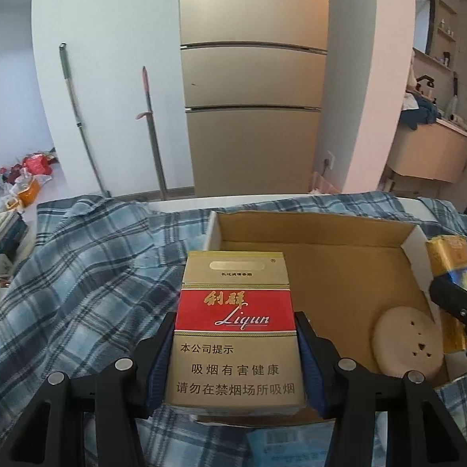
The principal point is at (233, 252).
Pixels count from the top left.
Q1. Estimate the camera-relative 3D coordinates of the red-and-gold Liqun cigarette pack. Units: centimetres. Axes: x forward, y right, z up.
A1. [10.4, 0.0, -3.1]

